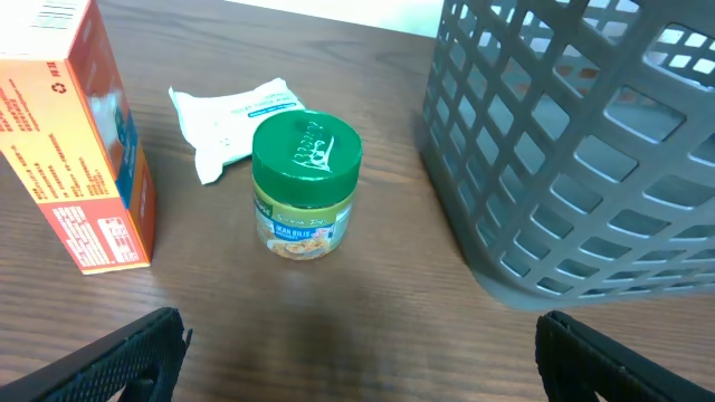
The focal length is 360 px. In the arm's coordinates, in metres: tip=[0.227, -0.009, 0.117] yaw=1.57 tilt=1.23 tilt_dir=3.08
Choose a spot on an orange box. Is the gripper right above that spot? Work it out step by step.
Orange box: at (77, 145)
Where the gripper would land: below the image
Offset right in the image ~ -0.124 m
Offset up in the image ~ 0.087 m
Image right, in the arm's axes = (cos(yaw), sin(yaw)) = (cos(1.57), sin(1.57)) = (0.001, 1.000)
Image up, in the arm's axes = (-sin(yaw), cos(yaw)) = (-1.000, 0.001)
Move = offset right * image right + offset up * image up = -0.124 * (0.001, 1.000) + 0.087 * (-1.000, 0.001) = (-0.087, -0.124) m
Target = tip + move = (0.227, -0.009) + (-0.087, -0.124) = (0.140, -0.133) m
Length of the move = sqrt((-0.087)**2 + (-0.124)**2) = 0.151 m
Lined up (within 0.02 m)? 0.151 >= 0.02, so no
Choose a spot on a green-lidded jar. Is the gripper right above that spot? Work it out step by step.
Green-lidded jar: at (306, 183)
Where the gripper would land: below the image
Offset right in the image ~ -0.021 m
Offset up in the image ~ 0.102 m
Image right, in the arm's axes = (cos(yaw), sin(yaw)) = (cos(1.57), sin(1.57)) = (0.001, 1.000)
Image up, in the arm's axes = (-sin(yaw), cos(yaw)) = (-1.000, 0.001)
Move = offset right * image right + offset up * image up = -0.021 * (0.001, 1.000) + 0.102 * (-1.000, 0.001) = (-0.102, -0.021) m
Target = tip + move = (0.227, -0.009) + (-0.102, -0.021) = (0.125, -0.030) m
Length of the move = sqrt((-0.102)**2 + (-0.021)**2) = 0.104 m
Lined up (within 0.02 m)? 0.104 >= 0.02, so no
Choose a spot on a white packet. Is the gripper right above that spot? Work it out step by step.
White packet: at (234, 112)
Where the gripper would land: below the image
Offset right in the image ~ -0.090 m
Offset up in the image ~ 0.215 m
Image right, in the arm's axes = (cos(yaw), sin(yaw)) = (cos(1.57), sin(1.57)) = (0.001, 1.000)
Image up, in the arm's axes = (-sin(yaw), cos(yaw)) = (-1.000, 0.001)
Move = offset right * image right + offset up * image up = -0.090 * (0.001, 1.000) + 0.215 * (-1.000, 0.001) = (-0.215, -0.090) m
Target = tip + move = (0.227, -0.009) + (-0.215, -0.090) = (0.012, -0.099) m
Length of the move = sqrt((-0.215)**2 + (-0.090)**2) = 0.233 m
Lined up (within 0.02 m)? 0.233 >= 0.02, so no
